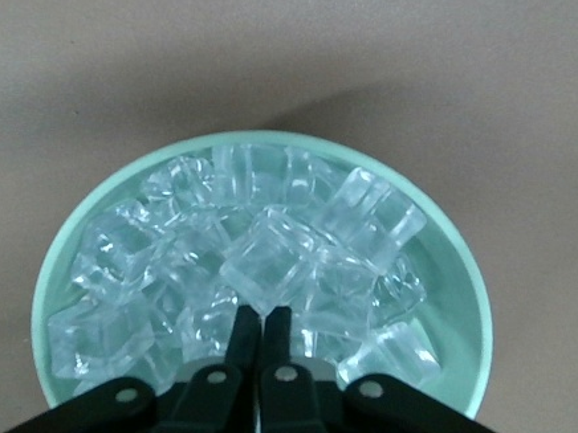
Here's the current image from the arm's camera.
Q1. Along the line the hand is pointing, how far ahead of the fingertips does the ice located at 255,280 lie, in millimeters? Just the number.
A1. 5

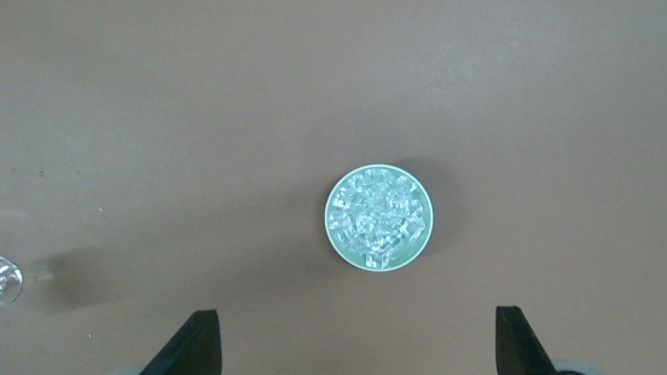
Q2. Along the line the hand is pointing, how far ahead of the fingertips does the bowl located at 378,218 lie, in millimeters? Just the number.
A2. 430

